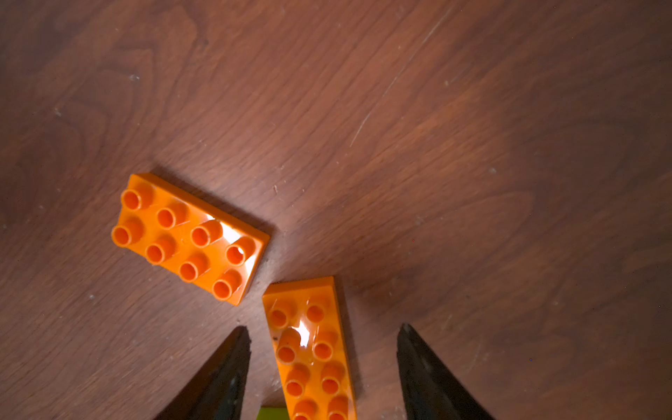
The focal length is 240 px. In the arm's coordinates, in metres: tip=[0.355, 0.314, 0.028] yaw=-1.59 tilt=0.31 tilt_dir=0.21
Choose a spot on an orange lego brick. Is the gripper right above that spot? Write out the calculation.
Orange lego brick: at (192, 239)
Where the gripper would land: (327, 327)
Offset right in the image ≈ -0.058 m
Offset up in the image ≈ 0.036 m
Image right, in the arm's axes = (cos(yaw), sin(yaw)) = (cos(-1.59), sin(-1.59)) = (-0.019, -1.000)
Image up, in the arm's axes = (-sin(yaw), cos(yaw)) = (1.000, -0.019)
Move = offset right * image right + offset up * image up = -0.058 * (-0.019, -1.000) + 0.036 * (1.000, -0.019) = (0.037, 0.057) m
Goal = tip + move = (0.355, 0.314) + (0.037, 0.057) = (0.392, 0.371) m
Length of the move = sqrt(0.037^2 + 0.057^2) = 0.068 m
Lined up (within 0.02 m)? 0.068 >= 0.02, so no
